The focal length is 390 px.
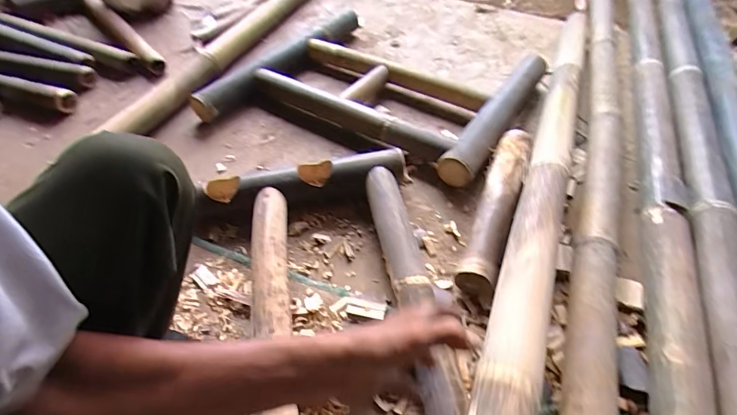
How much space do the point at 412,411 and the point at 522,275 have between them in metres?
0.236

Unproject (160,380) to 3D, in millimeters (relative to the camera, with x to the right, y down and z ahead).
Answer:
(-162, 135, 308)

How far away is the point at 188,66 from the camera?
110.0 centimetres

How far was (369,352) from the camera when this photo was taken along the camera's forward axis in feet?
1.079

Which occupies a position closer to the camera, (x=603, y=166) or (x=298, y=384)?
(x=298, y=384)

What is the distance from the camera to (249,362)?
321mm

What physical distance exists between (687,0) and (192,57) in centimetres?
152.9

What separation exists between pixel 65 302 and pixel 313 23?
120.8 cm

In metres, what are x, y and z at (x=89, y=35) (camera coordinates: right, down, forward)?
(-0.891, -0.549, 1.261)

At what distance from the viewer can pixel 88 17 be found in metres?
1.276

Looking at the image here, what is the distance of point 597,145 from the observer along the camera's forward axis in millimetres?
805

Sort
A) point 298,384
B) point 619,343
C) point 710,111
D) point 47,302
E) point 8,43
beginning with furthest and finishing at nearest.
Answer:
point 8,43 > point 710,111 > point 619,343 > point 298,384 > point 47,302

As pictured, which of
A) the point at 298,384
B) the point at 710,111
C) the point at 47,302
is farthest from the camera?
the point at 710,111

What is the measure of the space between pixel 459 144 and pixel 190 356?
0.650m

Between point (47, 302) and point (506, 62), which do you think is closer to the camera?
point (47, 302)

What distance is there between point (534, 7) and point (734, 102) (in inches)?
50.33

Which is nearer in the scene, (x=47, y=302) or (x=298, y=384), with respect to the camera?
(x=47, y=302)

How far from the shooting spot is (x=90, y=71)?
3.534ft

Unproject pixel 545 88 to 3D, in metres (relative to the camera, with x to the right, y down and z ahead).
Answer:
(0.446, -0.299, 0.996)

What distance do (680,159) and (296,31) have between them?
42.80 inches

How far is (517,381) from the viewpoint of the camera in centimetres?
40.7

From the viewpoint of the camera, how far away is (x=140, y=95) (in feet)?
3.454

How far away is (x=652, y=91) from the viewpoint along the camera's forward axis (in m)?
0.909
